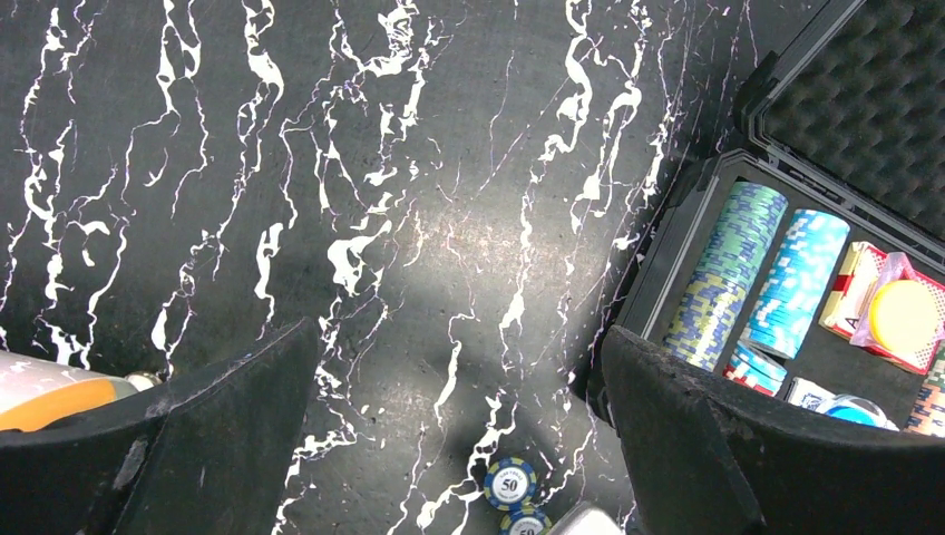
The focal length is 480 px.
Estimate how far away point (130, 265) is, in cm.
31.5
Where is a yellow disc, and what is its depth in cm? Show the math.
Position in the image: (904, 312)
Endpoints: (892, 282), (913, 351)
Span in the image = √((913 - 892)² + (351 - 282)²) = 72 px
Real span ≈ 5.0 cm
Depth = focal length · real span / span in the image = 480 · 5.0 / 72 = 33.3 cm
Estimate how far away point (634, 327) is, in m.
0.329
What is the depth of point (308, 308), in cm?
33.3
